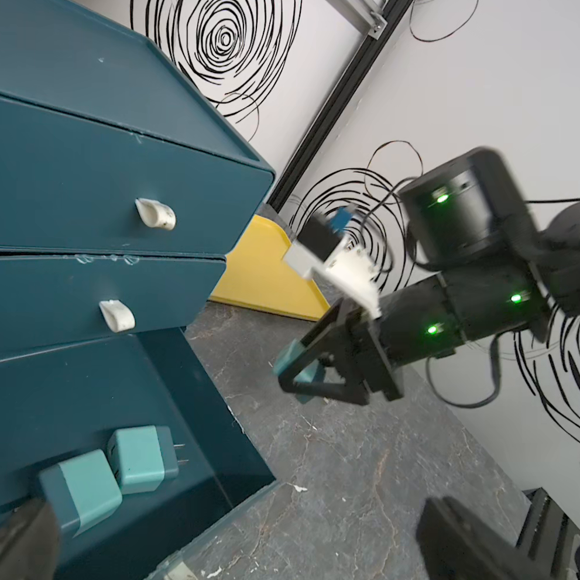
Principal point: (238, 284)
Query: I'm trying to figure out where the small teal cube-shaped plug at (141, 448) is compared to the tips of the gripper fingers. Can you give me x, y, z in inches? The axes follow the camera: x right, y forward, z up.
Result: -2.9, 8.1, -2.4
